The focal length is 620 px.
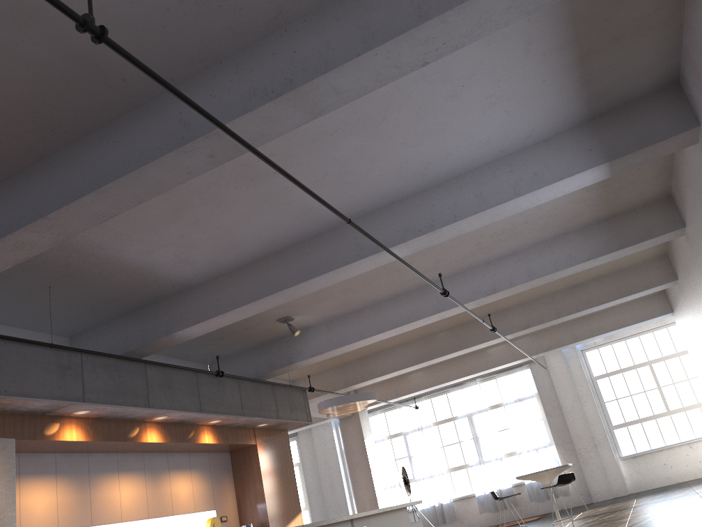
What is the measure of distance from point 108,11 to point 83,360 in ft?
14.7

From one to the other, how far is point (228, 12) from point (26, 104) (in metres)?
1.59

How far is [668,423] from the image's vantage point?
15.1 metres

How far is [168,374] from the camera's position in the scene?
8297 millimetres

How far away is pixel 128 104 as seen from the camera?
4.58 meters

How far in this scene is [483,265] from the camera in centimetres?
922

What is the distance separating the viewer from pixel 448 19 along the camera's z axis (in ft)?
12.2

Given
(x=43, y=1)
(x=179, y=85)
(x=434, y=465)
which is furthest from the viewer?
(x=434, y=465)

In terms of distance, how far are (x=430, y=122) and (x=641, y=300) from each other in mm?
9942

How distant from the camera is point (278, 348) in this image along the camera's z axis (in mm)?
10394

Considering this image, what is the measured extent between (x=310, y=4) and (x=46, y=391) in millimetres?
4854

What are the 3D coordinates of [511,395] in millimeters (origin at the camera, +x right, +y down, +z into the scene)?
(4418, 3629, 16722)

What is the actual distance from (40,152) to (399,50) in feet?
9.51

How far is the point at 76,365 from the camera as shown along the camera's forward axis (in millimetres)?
6992

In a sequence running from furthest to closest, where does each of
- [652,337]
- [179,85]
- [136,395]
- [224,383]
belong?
[652,337] → [224,383] → [136,395] → [179,85]

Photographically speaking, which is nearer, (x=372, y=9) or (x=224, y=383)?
(x=372, y=9)

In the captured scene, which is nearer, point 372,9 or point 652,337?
point 372,9

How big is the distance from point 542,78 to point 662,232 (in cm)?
407

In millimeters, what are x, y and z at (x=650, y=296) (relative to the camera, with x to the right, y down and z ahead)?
(6616, 729, 13347)

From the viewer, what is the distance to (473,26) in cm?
383

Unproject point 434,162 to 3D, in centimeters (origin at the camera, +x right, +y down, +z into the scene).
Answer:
(85, -102, 621)

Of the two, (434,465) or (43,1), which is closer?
(43,1)

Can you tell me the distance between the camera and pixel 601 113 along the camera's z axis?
602 cm
